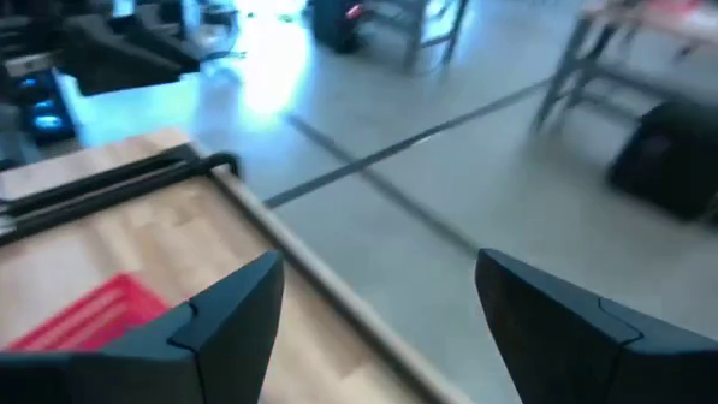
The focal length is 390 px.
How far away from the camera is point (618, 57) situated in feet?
9.170

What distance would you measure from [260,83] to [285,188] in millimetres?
1275

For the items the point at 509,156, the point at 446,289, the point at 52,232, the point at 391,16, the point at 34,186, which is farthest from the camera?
the point at 391,16

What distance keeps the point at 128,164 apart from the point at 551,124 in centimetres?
301.4

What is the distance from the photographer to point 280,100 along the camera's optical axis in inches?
110.82

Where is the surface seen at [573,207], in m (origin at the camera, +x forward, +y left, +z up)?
(2.256, -1.228, -0.031)

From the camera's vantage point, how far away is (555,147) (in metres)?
2.738

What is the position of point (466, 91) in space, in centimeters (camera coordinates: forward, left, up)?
(324.9, -88.3, 90.8)

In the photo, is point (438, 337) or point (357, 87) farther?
point (357, 87)

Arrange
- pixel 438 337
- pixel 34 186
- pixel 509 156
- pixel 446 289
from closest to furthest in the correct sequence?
pixel 34 186, pixel 438 337, pixel 446 289, pixel 509 156

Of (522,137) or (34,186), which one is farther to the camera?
(522,137)

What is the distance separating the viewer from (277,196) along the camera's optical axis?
201.9 centimetres

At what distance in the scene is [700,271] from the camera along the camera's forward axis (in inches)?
77.55

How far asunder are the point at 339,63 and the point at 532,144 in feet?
5.664

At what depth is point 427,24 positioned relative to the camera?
3545mm

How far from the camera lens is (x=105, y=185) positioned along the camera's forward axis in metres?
0.641

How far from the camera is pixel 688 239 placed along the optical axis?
2148 millimetres

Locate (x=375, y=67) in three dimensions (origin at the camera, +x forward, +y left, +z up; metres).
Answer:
(3.412, -0.145, 1.166)

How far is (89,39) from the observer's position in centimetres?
30.5

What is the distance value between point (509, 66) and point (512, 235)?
2332 millimetres

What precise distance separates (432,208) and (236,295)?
2.072 m

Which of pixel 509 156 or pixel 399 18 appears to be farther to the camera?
pixel 399 18

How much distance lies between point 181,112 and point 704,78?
13.841 ft
